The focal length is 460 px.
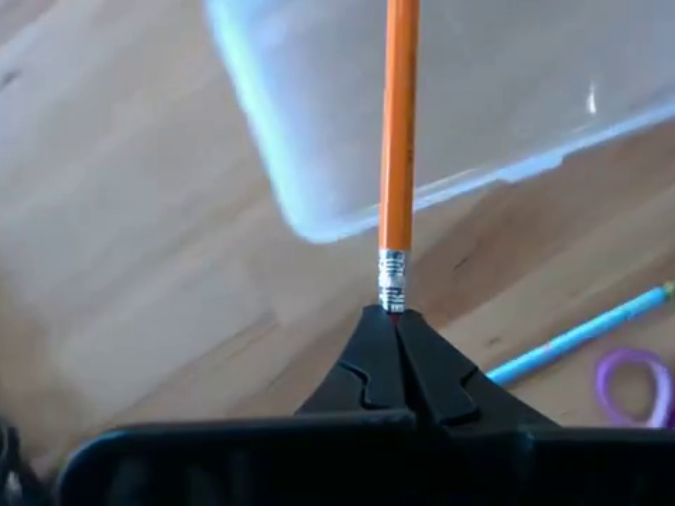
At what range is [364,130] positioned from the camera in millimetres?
238

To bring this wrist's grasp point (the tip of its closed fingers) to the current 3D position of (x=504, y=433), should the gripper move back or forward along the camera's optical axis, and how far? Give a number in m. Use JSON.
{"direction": "back", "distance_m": 0.057}

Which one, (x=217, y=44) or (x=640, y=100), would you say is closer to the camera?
(x=640, y=100)

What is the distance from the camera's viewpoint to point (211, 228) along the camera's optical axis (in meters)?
0.25

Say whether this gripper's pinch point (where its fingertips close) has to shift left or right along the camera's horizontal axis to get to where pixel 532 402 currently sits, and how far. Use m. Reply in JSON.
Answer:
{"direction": "right", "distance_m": 0.082}

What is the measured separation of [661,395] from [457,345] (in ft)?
0.33

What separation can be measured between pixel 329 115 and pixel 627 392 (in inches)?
8.08

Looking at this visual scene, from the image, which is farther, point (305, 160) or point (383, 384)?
point (305, 160)

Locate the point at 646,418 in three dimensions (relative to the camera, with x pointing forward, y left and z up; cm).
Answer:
(21.1, -15.1, -8.1)

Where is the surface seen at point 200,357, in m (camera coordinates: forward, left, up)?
(0.253, 0.075, -0.057)

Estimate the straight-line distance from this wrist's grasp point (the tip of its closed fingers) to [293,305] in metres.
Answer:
0.14

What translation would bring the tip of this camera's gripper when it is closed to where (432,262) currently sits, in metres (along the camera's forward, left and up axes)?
(0.124, -0.033, 0.015)

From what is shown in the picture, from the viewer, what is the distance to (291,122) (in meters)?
0.24

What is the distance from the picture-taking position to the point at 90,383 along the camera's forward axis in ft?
0.86

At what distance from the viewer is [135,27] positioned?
0.26m

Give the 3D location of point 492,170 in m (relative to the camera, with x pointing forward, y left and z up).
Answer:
(0.227, -0.079, 0.042)

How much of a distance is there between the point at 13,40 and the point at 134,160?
10.4 cm

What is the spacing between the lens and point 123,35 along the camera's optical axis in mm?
261

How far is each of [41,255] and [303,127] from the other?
0.17 metres

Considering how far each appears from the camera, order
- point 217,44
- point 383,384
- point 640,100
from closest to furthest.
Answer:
point 383,384, point 640,100, point 217,44

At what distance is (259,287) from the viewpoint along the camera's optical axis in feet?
0.81

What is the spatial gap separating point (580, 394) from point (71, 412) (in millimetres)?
278

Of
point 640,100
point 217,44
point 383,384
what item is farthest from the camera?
point 217,44

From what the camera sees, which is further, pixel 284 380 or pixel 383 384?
pixel 284 380

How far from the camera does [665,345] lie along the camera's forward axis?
0.21 metres

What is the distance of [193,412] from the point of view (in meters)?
0.25

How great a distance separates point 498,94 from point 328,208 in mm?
104
